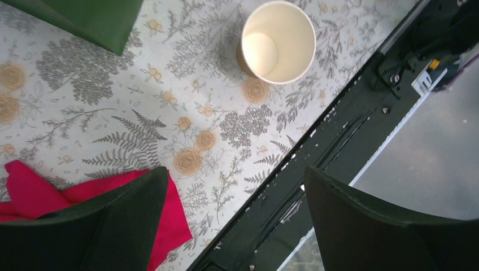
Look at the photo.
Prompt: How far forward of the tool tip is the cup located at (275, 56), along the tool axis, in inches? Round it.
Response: 9 in.

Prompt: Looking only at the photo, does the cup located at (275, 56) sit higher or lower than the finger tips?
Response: Higher.

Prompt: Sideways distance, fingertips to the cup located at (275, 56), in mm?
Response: 53 mm right.

